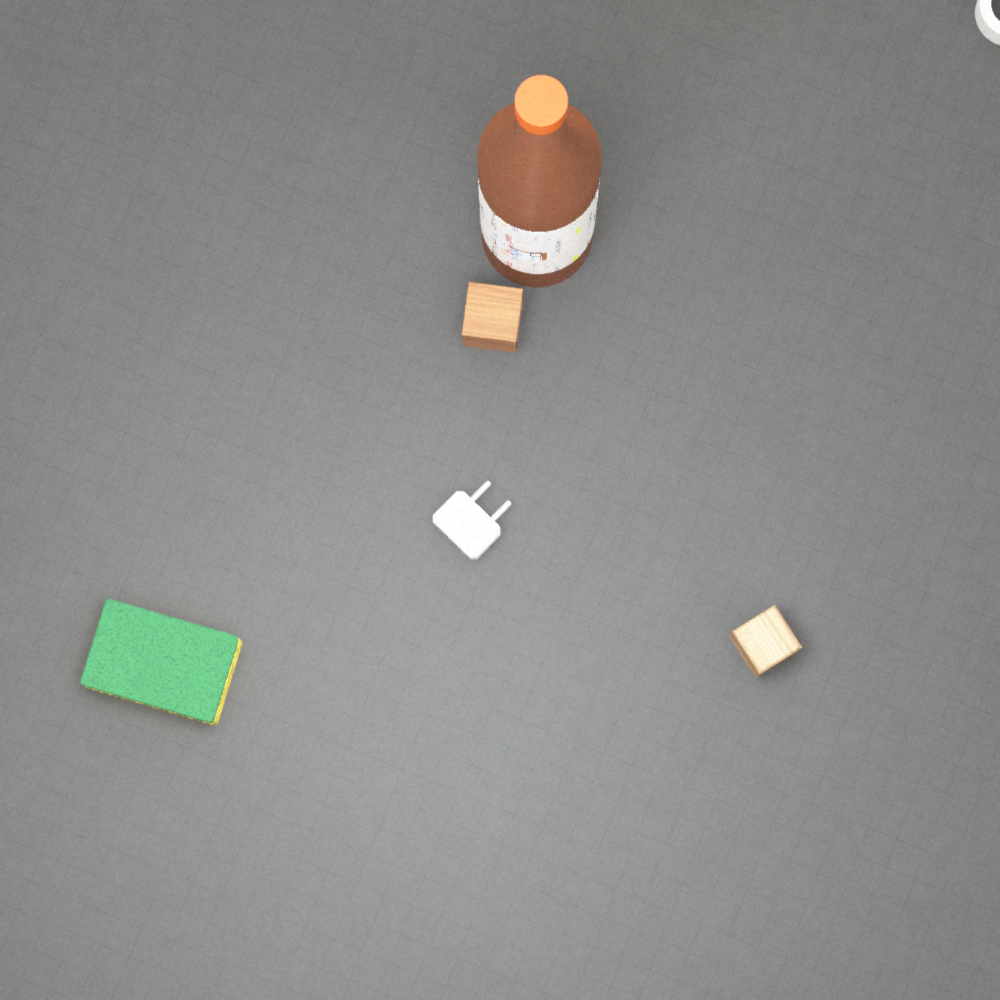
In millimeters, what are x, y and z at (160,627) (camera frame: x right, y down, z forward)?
(-222, 83, 1729)

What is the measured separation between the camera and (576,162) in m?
1.580

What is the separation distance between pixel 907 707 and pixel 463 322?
388mm

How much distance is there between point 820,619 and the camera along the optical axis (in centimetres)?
175.5

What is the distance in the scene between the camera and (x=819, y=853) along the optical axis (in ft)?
5.684

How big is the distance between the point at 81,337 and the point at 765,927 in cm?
60.2

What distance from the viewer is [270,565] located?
1763 millimetres

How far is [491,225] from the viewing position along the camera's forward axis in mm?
1683

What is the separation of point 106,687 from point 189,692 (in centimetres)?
5.4

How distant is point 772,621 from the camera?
1722 millimetres

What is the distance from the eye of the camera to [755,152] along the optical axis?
180.3cm

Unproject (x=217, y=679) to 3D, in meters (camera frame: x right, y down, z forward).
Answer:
(-0.184, 0.117, 1.723)

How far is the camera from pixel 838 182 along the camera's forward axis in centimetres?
180.0

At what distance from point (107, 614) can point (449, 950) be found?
31.3cm
